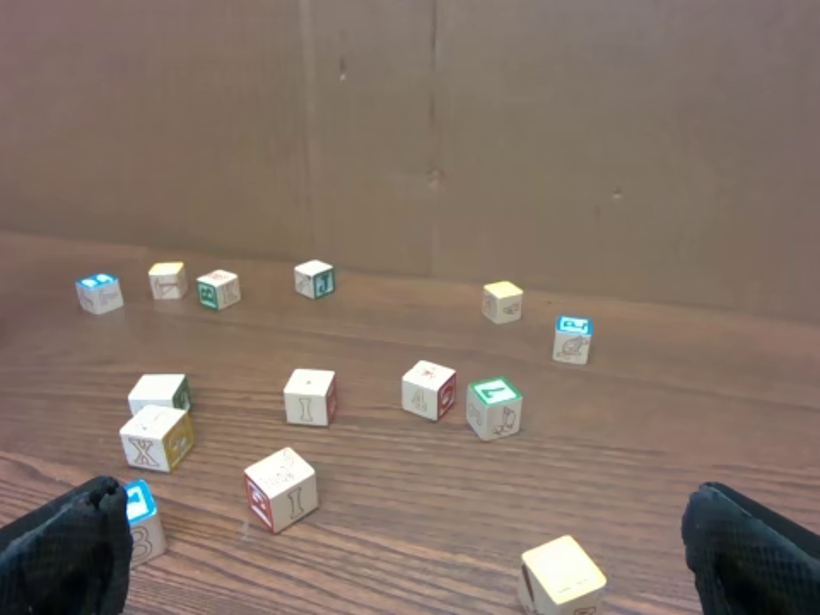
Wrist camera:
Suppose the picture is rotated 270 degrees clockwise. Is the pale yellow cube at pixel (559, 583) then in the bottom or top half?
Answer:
Top.
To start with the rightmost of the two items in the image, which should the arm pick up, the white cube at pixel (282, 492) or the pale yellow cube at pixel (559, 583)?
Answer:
The pale yellow cube.
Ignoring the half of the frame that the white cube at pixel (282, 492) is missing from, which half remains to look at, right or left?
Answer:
Left.
